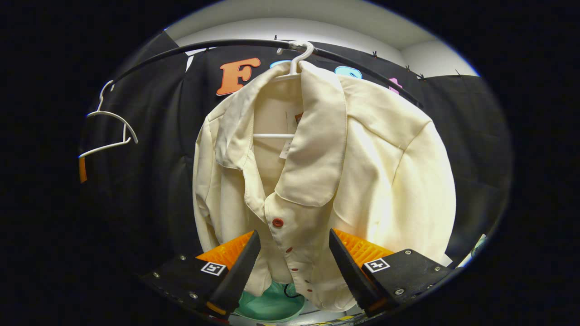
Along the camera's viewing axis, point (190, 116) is 721 mm out.
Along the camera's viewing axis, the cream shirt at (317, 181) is 154 mm out.
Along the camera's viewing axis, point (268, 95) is 196 mm out.
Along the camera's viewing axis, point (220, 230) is 220 mm out.
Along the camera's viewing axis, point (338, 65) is 720 mm out.
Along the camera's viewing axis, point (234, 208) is 191 mm out.
